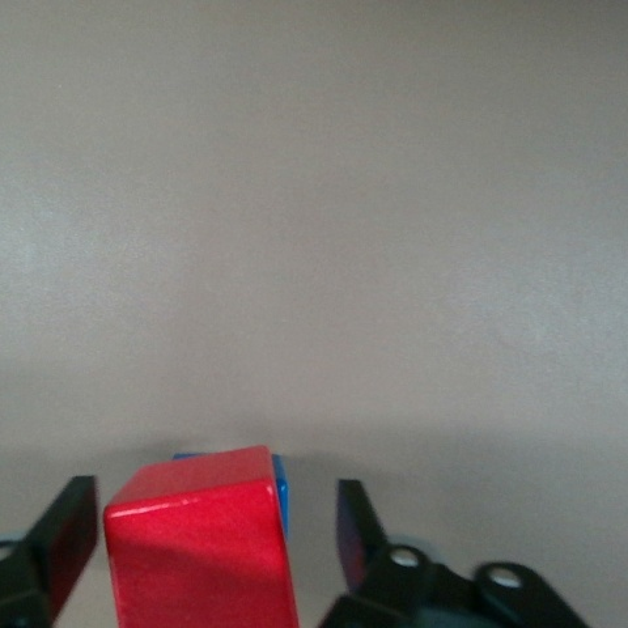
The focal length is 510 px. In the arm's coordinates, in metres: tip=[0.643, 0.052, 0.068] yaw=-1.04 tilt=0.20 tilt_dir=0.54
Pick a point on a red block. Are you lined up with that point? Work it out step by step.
Red block: pixel (198, 543)
Spot straight below the gripper: (221, 500)
Gap right in the image ≈ -0.005 m
Gap up in the image ≈ -0.005 m
Image right, in the arm's axes = (cos(yaw), sin(yaw)) = (cos(-1.04), sin(-1.04)) = (0.506, -0.862)
Image up, in the arm's axes = (-sin(yaw), cos(yaw)) = (0.862, 0.506)
Move = gap right * image right + gap up * image up = -0.005 * (0.506, -0.862) + (-0.005) * (0.862, 0.506) = (-0.007, 0.002) m
Goal = tip + move = (0.643, 0.052) + (-0.007, 0.002) = (0.636, 0.054) m
Length of the move = sqrt((-0.007)^2 + 0.002^2) = 0.007 m
Lined up (within 0.02 m)? 0.007 < 0.02, so yes
